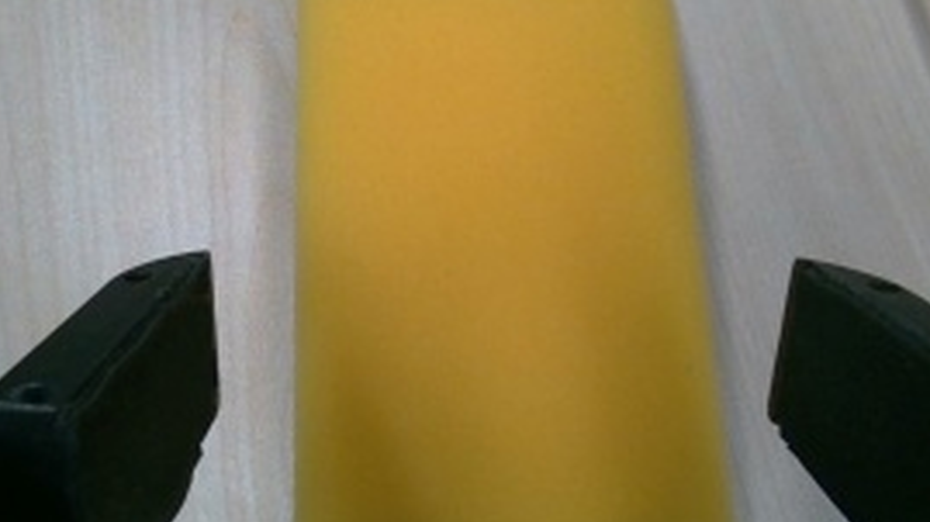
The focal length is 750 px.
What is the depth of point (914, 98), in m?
0.164
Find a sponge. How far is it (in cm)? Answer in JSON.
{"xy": [509, 420], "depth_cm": 12.0}
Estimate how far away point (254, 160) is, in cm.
16.8
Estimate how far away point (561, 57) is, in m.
0.133
